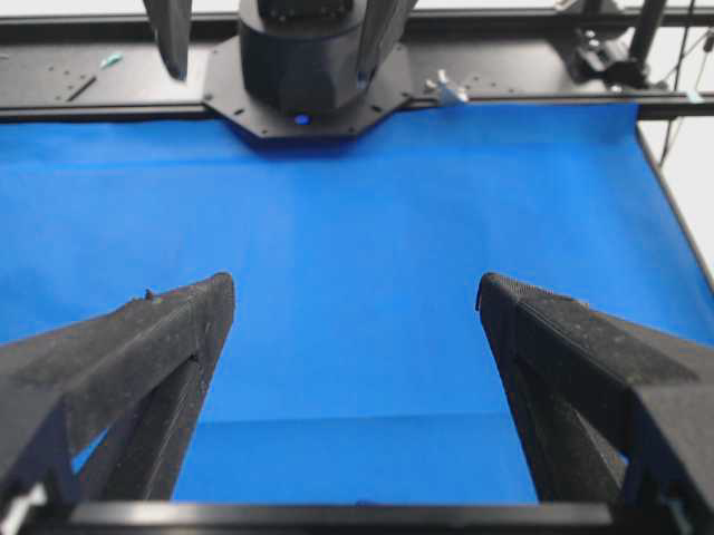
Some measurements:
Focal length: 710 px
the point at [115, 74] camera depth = 72.1 centimetres
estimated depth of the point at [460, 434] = 45.5 centimetres
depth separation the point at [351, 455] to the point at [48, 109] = 21.4 centimetres
